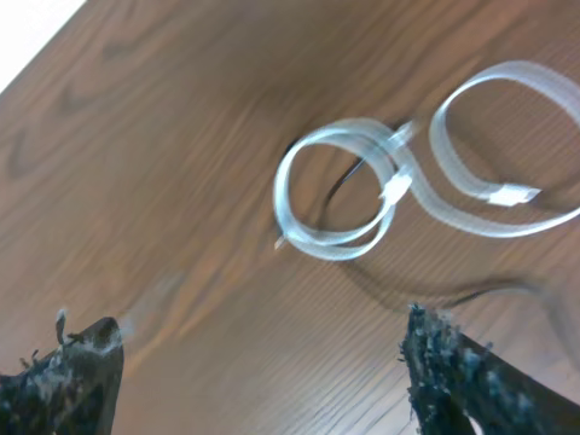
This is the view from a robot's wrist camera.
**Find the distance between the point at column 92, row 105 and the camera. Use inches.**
15.2 inches

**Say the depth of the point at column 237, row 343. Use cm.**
32.9 centimeters

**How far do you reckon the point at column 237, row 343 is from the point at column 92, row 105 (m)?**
0.279 meters

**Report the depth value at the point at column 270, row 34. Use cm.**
35.2 centimeters

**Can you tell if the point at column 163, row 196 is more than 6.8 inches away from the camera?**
yes

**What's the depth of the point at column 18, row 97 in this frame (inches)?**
16.1 inches

